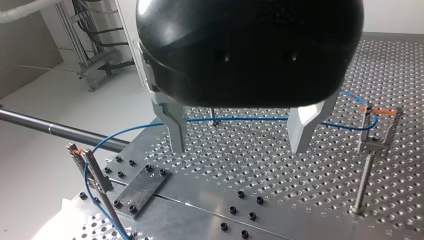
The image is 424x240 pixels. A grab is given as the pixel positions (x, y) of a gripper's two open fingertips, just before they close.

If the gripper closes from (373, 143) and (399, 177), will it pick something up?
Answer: No

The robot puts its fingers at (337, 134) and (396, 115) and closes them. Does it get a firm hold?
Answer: Yes

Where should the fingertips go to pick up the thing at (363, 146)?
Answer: [[339, 125], [416, 136]]

